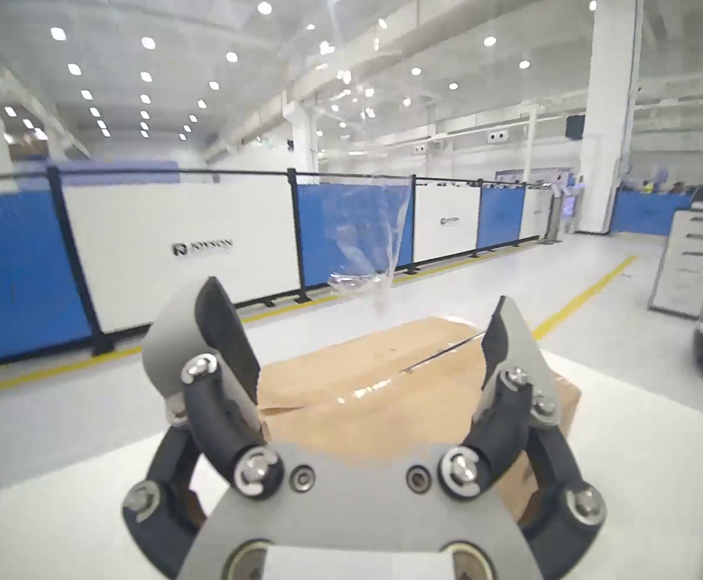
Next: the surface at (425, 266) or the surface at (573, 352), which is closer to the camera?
the surface at (573, 352)
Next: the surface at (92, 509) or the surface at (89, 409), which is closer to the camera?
the surface at (92, 509)
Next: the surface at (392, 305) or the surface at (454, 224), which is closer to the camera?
the surface at (392, 305)
